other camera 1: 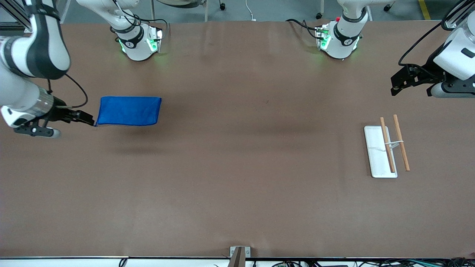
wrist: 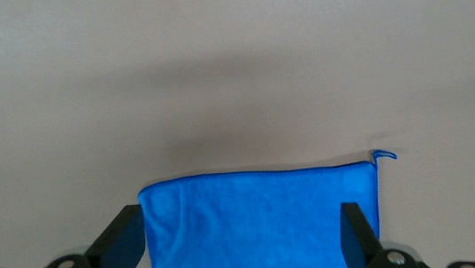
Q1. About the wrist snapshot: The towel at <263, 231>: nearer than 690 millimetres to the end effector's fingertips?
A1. Yes

